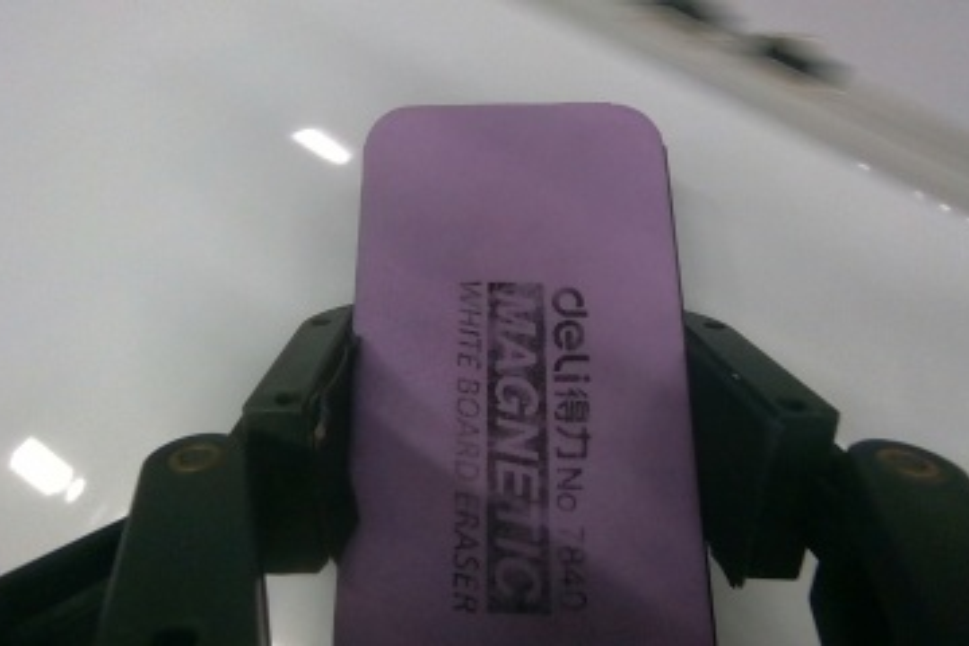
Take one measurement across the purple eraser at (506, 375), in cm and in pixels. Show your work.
Actual span ≈ 4.5 cm
Endpoints: (356, 375), (685, 375)
Span in the image = 685 − 356 = 329 px
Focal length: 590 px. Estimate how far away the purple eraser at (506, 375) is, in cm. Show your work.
Distance from the camera = focal length × actual span ÷ span in the image = 590 × 4.5 ÷ 329 = 8.1 cm
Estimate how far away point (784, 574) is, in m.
0.071
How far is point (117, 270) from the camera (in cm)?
12.4
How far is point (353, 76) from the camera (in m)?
0.135
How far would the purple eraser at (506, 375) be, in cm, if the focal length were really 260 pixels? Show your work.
Distance from the camera = focal length × actual span ÷ span in the image = 260 × 4.5 ÷ 329 = 3.6 cm
